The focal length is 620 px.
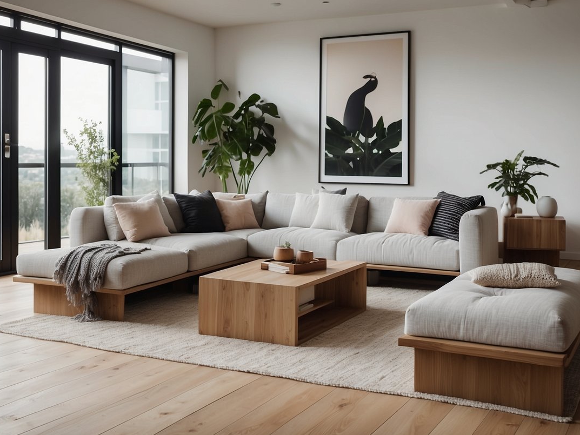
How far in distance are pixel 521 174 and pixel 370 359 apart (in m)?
3.05

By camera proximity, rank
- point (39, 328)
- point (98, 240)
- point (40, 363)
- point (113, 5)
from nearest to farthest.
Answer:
point (40, 363) < point (39, 328) < point (98, 240) < point (113, 5)

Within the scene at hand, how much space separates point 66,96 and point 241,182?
2436 mm

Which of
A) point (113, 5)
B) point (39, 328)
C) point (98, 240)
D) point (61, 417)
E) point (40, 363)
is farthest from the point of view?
point (113, 5)

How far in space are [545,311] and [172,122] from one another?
6268 mm

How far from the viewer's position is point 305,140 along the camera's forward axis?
7.85 metres

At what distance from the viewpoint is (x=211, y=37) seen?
8.27 meters

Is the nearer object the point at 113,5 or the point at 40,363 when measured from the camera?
the point at 40,363

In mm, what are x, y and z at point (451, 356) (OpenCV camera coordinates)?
(682, 586, 2635)

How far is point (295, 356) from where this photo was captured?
10.7ft

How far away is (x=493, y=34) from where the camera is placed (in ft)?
22.4

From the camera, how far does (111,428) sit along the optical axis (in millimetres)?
2337

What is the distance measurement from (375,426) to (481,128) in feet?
17.2

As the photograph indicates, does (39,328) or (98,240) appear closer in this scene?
(39,328)

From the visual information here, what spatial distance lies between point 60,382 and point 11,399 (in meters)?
0.25

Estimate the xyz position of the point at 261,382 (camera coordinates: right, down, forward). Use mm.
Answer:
(-133, 764, 2888)

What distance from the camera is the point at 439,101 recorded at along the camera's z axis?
23.4 ft

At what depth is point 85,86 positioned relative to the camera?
21.7 ft

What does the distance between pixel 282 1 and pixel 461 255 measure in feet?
12.0

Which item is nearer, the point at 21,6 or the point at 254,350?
the point at 254,350

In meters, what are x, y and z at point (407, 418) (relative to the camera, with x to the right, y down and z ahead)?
(0.46, 0.79, 2.45)

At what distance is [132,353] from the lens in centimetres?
332

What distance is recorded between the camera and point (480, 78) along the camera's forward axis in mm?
6926
